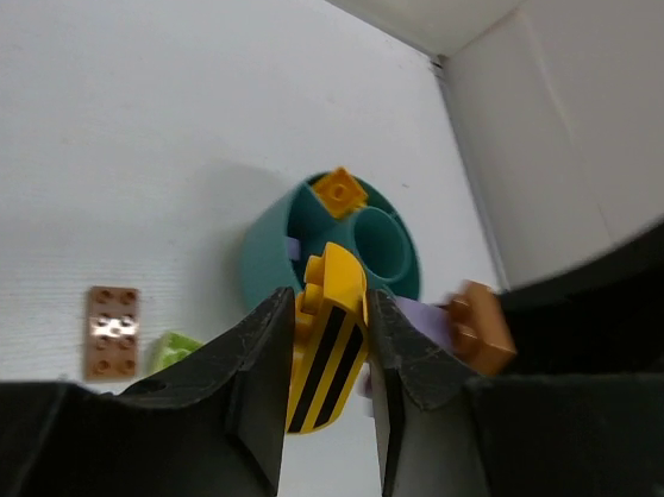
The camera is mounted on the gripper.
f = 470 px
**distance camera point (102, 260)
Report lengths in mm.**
343mm

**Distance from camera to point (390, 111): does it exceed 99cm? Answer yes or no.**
no

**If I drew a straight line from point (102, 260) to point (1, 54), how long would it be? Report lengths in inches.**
6.8in

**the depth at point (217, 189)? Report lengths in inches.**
16.9in

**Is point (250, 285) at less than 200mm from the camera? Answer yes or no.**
no

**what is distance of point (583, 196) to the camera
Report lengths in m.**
0.683m

